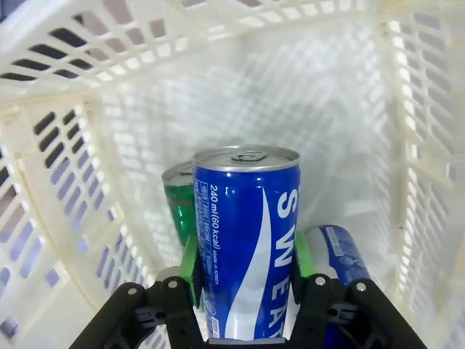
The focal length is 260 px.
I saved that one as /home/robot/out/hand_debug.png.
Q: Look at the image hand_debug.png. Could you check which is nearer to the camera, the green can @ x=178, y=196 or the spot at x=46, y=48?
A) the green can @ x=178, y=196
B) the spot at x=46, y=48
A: B
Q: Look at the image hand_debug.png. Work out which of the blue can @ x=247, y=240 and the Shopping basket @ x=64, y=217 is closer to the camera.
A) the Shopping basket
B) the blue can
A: B
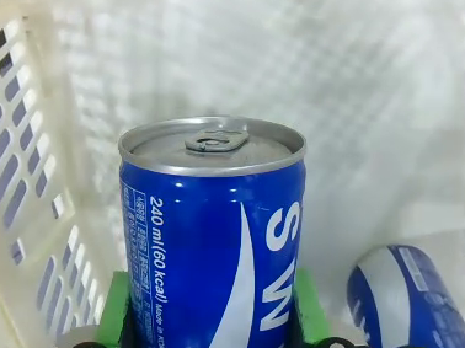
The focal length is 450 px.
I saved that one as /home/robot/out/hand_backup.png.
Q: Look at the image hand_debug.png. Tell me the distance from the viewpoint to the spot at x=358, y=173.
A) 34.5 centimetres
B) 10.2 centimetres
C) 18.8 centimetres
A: C
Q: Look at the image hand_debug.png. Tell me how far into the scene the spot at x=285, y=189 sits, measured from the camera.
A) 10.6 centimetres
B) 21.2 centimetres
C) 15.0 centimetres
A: A
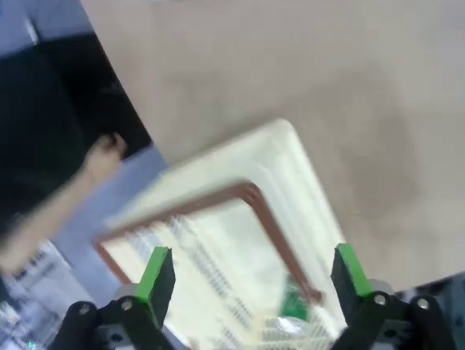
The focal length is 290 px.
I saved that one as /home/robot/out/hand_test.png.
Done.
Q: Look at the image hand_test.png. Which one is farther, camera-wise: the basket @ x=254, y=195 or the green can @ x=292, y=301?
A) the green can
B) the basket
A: A
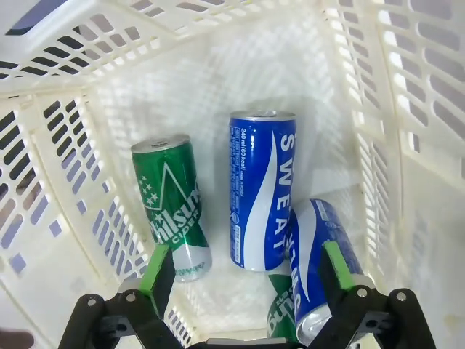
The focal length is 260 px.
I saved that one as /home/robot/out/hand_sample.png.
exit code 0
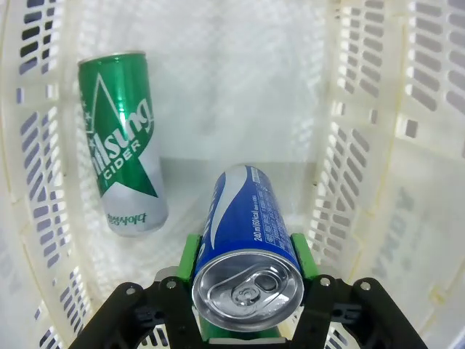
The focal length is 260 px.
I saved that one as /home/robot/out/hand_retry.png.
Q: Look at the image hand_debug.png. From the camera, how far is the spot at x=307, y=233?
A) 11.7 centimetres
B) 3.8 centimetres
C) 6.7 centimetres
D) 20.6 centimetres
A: D
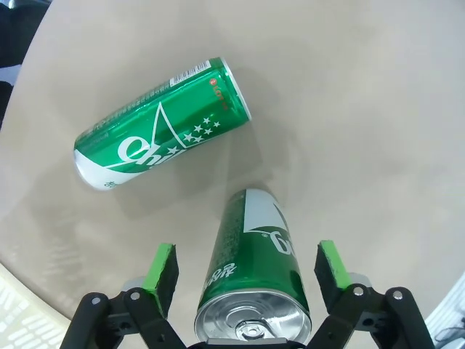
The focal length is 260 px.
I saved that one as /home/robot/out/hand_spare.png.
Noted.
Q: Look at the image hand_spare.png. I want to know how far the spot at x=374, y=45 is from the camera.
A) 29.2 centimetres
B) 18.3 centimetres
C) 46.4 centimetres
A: B
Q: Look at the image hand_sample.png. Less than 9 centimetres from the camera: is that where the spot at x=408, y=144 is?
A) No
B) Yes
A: A
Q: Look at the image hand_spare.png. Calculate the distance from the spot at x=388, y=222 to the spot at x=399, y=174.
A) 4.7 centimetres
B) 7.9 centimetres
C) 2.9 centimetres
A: A
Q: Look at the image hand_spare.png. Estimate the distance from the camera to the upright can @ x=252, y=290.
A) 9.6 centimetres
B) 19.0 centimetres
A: A
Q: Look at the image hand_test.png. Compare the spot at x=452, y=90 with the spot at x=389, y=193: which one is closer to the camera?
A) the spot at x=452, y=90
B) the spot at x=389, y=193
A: A
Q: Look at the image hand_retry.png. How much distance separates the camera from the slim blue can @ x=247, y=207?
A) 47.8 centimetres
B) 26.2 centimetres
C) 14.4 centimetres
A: C
